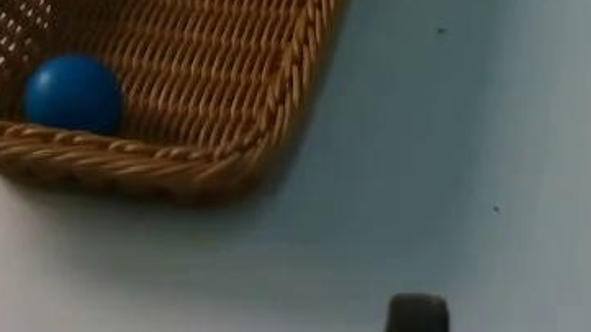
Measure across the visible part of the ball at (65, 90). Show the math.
Real size ≈ 4.6 cm
Opposite edges: (25, 84), (123, 99)
Size in pixels = sqrt((123 - 25)^2 + (99 - 84)^2) = 99 px
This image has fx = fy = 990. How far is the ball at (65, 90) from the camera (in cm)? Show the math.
Depth = focal length * real size / size in pixels = 990 * 4.6 / 99 = 46.0 cm
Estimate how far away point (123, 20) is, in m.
0.551
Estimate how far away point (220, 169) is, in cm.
42.8
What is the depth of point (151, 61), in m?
0.528
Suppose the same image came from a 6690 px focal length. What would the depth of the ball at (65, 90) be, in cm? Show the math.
Depth = focal length * real size / size in pixels = 6690 * 4.6 / 99 = 310.8 cm
